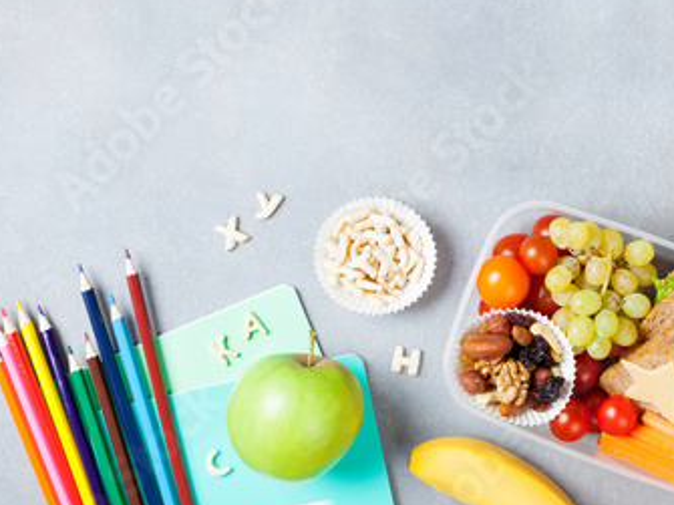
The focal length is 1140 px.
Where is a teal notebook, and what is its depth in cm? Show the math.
Pixel: (274, 493)
Edges: (184, 447), (389, 487)
Size in pixels = sqrt((389 - 184)^2 + (487 - 447)^2) = 209 px
Actual size: about 12.2 cm
Depth = focal length * actual size / size in pixels = 1140 * 12.2 / 209 = 66.5 cm
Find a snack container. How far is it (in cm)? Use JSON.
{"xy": [664, 266], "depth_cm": 65.4}
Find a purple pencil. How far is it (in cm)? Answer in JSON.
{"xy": [71, 409], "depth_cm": 65.6}
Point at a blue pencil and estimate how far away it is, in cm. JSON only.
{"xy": [121, 401], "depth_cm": 65.6}
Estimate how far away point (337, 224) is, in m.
0.652
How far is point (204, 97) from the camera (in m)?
0.672
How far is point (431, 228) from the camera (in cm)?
67.2
